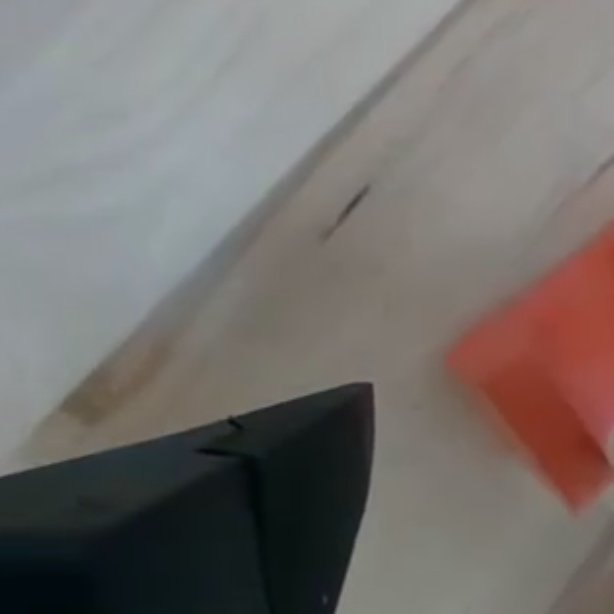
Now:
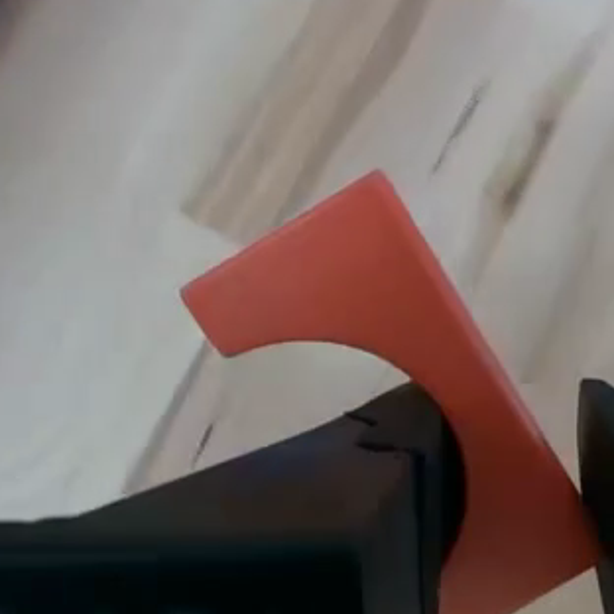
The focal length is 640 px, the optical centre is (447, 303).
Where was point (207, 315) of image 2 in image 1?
moved
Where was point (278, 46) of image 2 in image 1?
out of view
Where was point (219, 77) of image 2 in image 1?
out of view
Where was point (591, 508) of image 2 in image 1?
on the gripper
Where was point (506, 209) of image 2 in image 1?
out of view
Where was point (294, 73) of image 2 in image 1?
out of view
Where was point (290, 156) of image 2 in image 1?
out of view
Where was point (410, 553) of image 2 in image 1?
on the gripper
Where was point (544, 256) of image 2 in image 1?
out of view
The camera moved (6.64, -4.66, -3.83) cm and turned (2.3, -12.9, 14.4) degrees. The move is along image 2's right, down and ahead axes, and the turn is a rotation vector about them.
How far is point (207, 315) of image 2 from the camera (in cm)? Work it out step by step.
Match in image 1: it moved, so can't triangulate
Depth ≈ 9.1 cm
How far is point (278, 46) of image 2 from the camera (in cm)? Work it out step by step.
Match in image 1: out of view, so can't triangulate
Depth ≈ 16.0 cm
